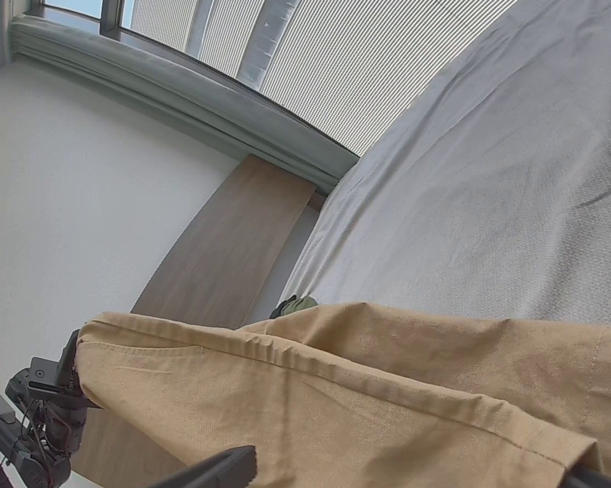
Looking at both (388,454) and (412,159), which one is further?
(412,159)

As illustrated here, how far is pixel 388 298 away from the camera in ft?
0.981

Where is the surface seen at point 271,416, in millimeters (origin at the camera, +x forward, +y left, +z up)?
(164, 27, -108)

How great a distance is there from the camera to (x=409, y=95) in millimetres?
1068

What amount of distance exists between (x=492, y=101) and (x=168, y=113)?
1529mm

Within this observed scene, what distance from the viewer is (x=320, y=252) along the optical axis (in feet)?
2.689

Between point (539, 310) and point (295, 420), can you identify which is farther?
point (295, 420)

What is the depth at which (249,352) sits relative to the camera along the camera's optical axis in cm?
19.3

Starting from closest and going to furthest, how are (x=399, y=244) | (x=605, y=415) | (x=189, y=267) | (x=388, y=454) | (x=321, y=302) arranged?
(x=605, y=415) < (x=388, y=454) < (x=399, y=244) < (x=321, y=302) < (x=189, y=267)

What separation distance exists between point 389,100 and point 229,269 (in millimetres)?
939

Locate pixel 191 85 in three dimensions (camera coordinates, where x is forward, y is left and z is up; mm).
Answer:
(1265, 547, 730)

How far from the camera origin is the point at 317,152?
4.384 feet

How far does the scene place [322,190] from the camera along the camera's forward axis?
147.9 centimetres

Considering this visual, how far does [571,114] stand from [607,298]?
0.175 meters

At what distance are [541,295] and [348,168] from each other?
4.221 ft

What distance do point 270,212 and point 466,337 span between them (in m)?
1.250

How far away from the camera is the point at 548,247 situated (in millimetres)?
130

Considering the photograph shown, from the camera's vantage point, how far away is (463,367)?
128 mm

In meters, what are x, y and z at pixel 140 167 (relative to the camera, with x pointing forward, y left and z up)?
(1.331, 0.791, 0.380)

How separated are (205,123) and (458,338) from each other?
5.045 feet

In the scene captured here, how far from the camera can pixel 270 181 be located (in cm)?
143.3

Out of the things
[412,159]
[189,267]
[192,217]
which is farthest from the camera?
[192,217]

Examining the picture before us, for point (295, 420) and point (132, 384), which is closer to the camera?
point (295, 420)
